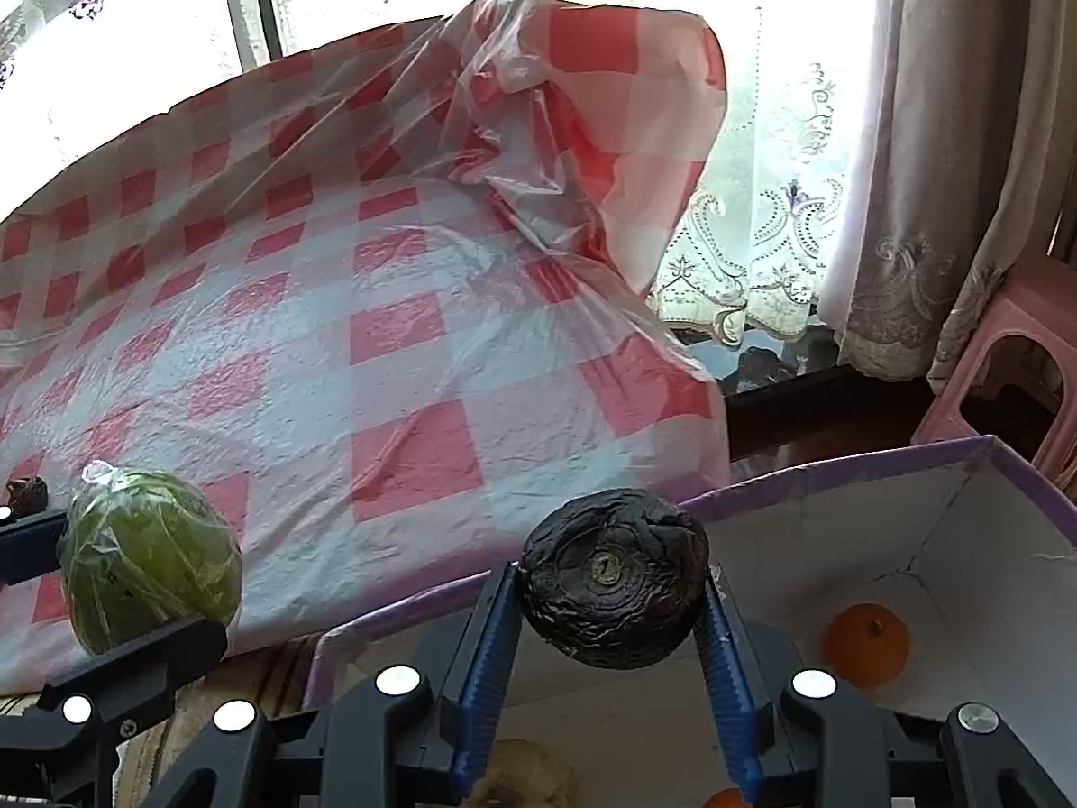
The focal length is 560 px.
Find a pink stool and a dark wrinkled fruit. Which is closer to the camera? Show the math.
Pink stool: at (1045, 305), depth ≈ 71.6 cm
Dark wrinkled fruit: at (615, 569), depth ≈ 11.1 cm
Comparison: 11.1 < 71.6
Closer to the camera: dark wrinkled fruit
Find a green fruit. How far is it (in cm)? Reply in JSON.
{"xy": [150, 553], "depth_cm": 9.8}
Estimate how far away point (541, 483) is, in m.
0.217
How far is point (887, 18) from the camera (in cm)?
61.8
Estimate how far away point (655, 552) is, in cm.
11.0
